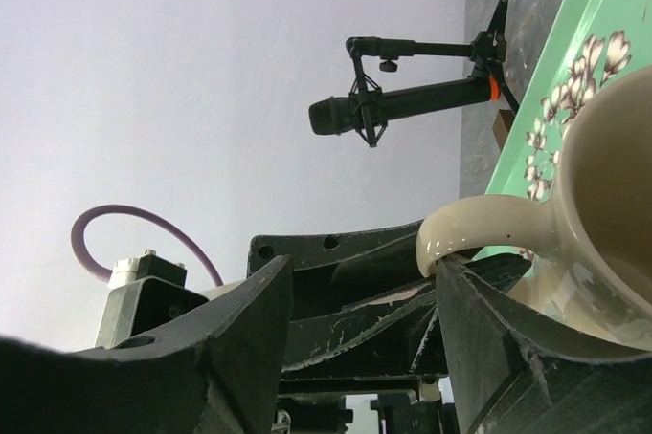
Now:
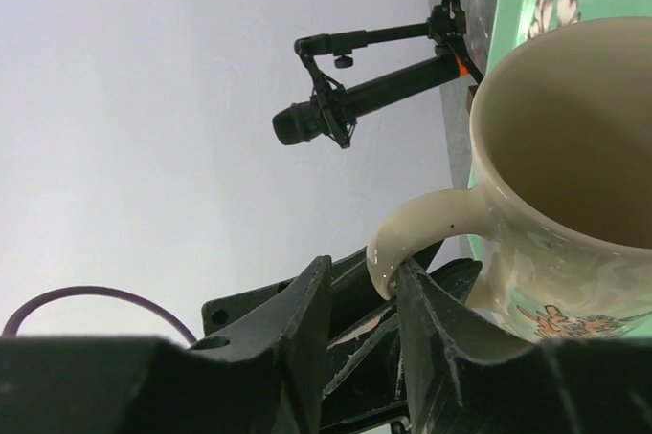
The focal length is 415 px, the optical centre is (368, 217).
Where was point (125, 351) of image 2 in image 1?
on the gripper
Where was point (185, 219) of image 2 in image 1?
[193, 191]
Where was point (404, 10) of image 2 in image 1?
[436, 31]
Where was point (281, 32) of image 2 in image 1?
[319, 30]
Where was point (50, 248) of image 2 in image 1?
[50, 197]
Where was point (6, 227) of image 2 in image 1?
[9, 169]
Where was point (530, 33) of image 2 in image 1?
[575, 68]
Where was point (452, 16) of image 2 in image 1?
[494, 44]
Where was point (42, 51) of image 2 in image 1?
[83, 3]
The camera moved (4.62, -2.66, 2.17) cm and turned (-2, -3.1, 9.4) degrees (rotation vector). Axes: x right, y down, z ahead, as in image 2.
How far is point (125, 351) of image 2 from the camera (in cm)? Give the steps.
Match in image 1: it moves with the camera, so can't triangulate
Depth ≈ 3.4 cm
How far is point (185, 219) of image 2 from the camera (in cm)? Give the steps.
Match in image 1: (193, 191)
Lens distortion: small
Without the rotation = (193, 191) rotated by (2, 3.1, -9.4) degrees = (216, 204)
Parallax in x = 216 - 185 = 31 px
Pixels from centre = 216 - 368 = -152 px
Depth = (focal length × move right - pixels from centre × move ahead) / parallax = (415 × 4.62 - (-152) × 2.17) / 31 = (1917.3 - (-329.84)) / 31 = 2247.14 / 31 = 72.5 cm
